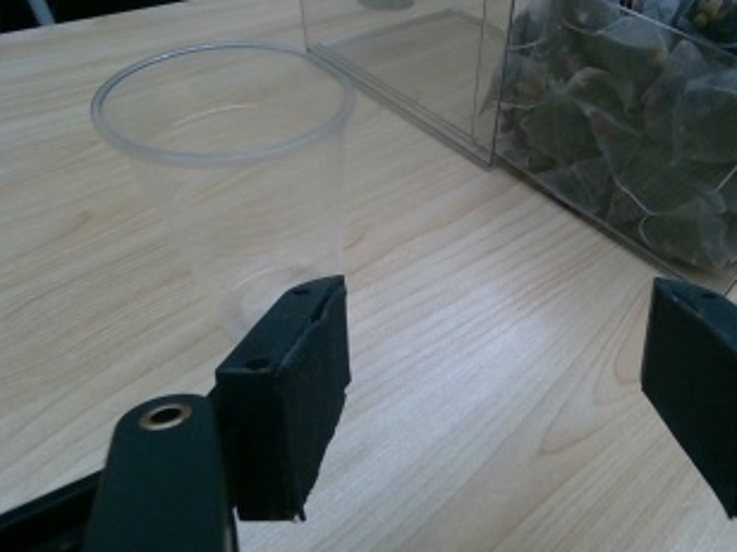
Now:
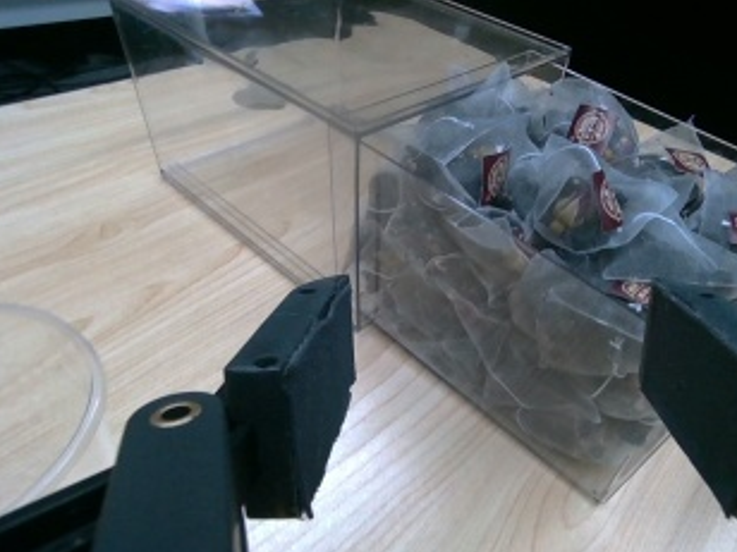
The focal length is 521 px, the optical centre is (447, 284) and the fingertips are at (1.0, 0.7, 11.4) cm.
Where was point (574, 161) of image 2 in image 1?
out of view
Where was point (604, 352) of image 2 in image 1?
out of view
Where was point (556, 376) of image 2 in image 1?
[686, 172]
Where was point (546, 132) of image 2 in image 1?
out of view
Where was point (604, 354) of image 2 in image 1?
out of view
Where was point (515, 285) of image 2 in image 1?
[654, 87]
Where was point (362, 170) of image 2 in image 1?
out of view
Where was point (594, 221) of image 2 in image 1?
out of view
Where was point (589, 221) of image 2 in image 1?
[732, 13]
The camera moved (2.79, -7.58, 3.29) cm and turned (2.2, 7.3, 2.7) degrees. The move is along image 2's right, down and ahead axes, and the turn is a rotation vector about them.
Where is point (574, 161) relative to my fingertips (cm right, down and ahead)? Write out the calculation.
Same point in image 1: out of view, so can't triangulate
Depth by eye ≈ 17.6 cm
Right of the camera = (x - centre x) × depth / focal length = (574 - 447) × 17.6 / 521 = 4.3 cm
Down from the camera = (y - centre y) × depth / focal length = (161 - 284) × 17.6 / 521 = -4.2 cm
From the fingertips = (right, down, depth) - fingertips = (4.3, -4.2, 17.6) - (1.0, 0.7, 11.4) = (3.3, -4.9, 6.2) cm
Between the fingers? no
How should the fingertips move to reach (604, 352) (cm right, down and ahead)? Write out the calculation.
Same point in image 1: out of view, so can't triangulate
Depth by eye ≈ 17.0 cm
Right of the camera = (x - centre x) × depth / focal length = (604 - 447) × 17.0 / 521 = 5.1 cm
Down from the camera = (y - centre y) × depth / focal length = (352 - 284) × 17.0 / 521 = 2.2 cm
From the fingertips = (right, down, depth) - fingertips = (5.1, 2.2, 17.0) - (1.0, 0.7, 11.4) = (4.1, 1.5, 5.6) cm
Between the fingers? no
